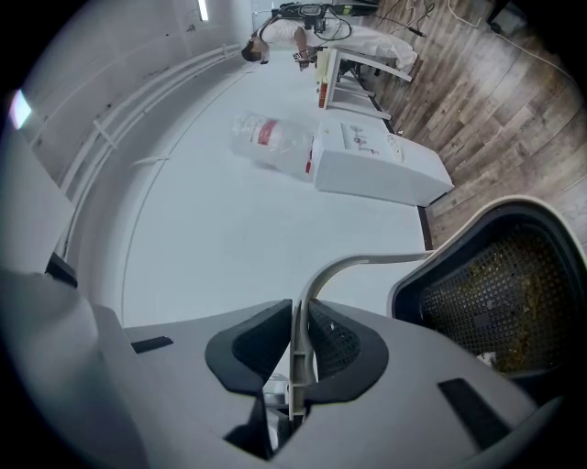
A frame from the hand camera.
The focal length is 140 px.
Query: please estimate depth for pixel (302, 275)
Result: roughly 0.629 m
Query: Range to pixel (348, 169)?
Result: roughly 0.587 m
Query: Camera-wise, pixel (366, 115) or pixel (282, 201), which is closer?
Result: pixel (282, 201)
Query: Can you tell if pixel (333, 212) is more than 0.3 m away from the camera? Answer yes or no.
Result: yes
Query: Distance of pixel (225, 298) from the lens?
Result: roughly 0.574 m
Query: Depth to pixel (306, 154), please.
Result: roughly 0.640 m
